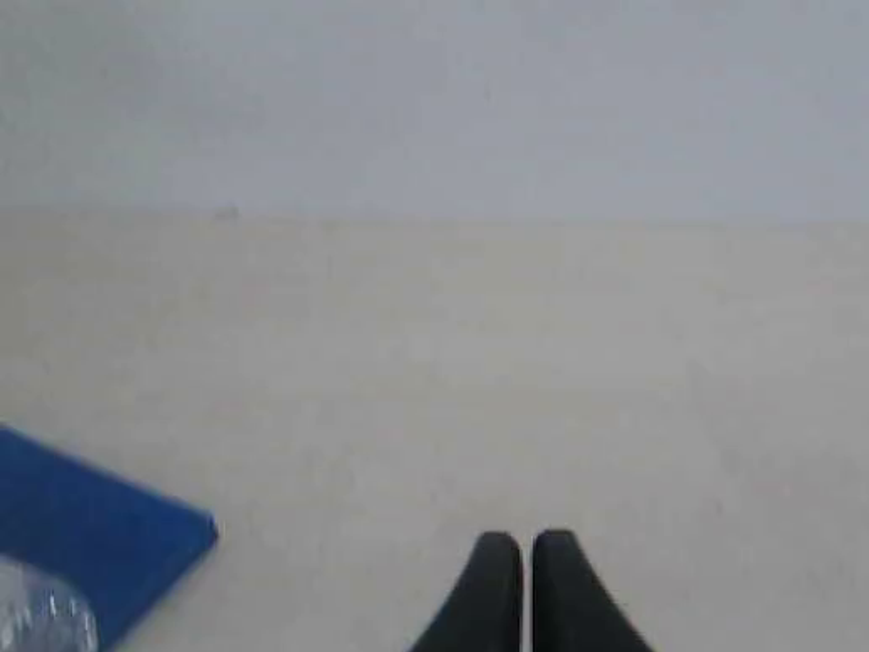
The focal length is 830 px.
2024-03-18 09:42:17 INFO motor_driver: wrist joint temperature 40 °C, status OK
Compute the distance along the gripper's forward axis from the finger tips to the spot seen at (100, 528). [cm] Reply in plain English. Looks like 22.5 centimeters.
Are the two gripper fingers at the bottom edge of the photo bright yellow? No, they are dark
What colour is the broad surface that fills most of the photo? Pale beige
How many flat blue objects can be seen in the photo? One
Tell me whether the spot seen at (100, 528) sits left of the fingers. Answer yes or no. Yes.
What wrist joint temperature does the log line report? 40 °C
